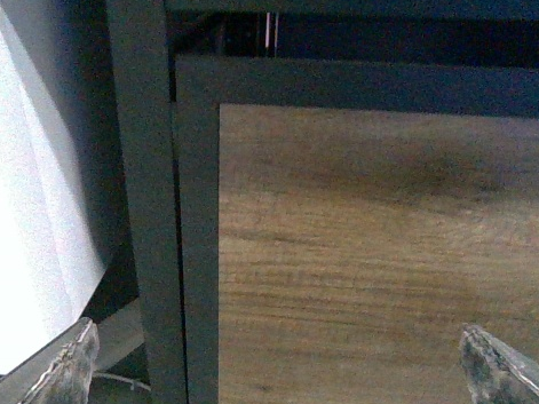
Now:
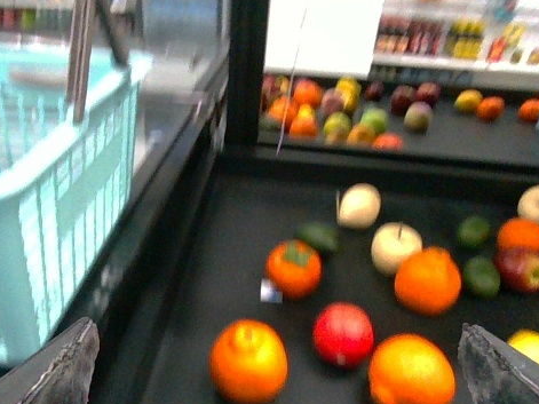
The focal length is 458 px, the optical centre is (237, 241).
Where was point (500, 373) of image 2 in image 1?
on the gripper
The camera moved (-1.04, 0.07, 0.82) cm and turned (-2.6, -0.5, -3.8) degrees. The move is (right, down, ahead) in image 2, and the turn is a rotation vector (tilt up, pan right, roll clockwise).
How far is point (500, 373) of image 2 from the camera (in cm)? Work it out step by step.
Match in image 1: it moves with the camera, so can't triangulate
Depth ≈ 8.6 cm
